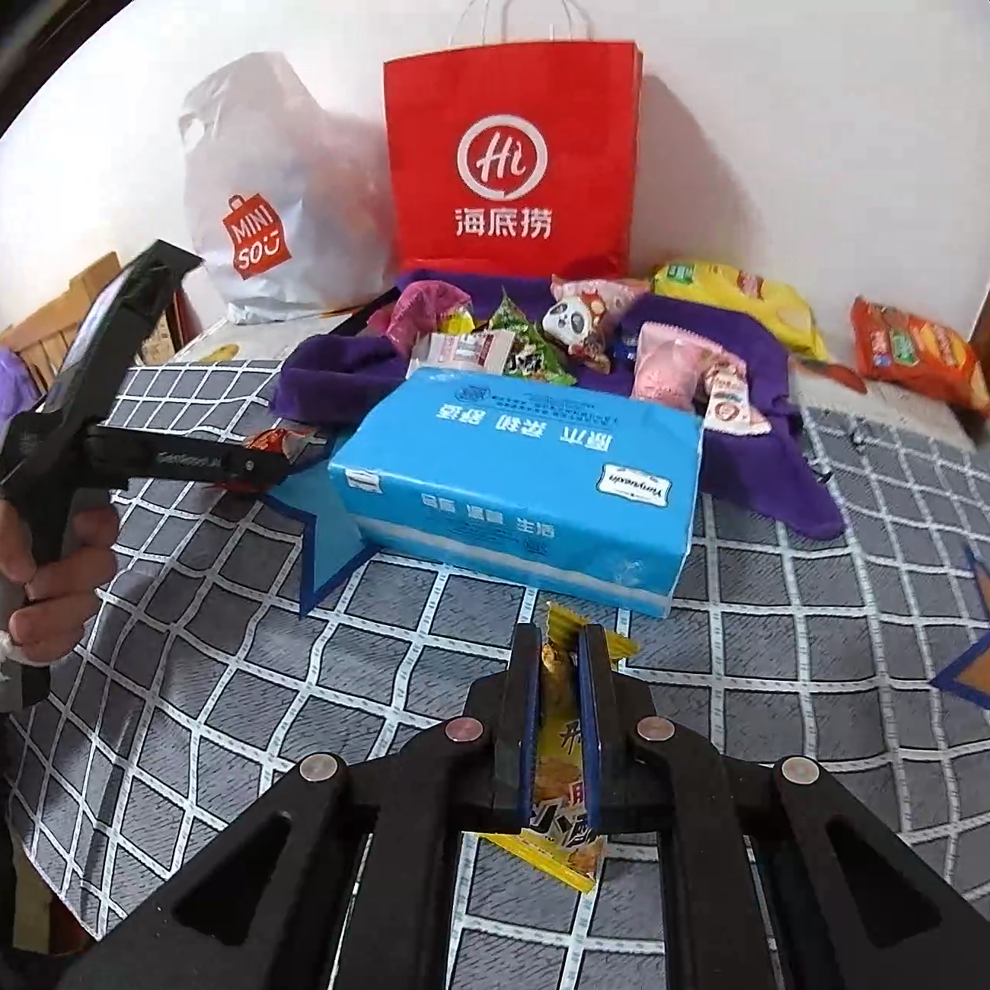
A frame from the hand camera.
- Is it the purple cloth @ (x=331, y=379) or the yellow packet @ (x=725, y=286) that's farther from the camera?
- I think the yellow packet.
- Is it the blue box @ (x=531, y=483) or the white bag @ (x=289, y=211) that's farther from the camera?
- I think the white bag.
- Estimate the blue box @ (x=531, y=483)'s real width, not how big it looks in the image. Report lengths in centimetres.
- About 9.1 centimetres, judging by the image.
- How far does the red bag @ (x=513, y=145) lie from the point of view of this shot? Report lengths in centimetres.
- Roughly 31.1 centimetres from the viewpoint.
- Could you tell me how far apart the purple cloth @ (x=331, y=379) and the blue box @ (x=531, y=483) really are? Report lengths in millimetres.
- Roughly 179 millimetres.
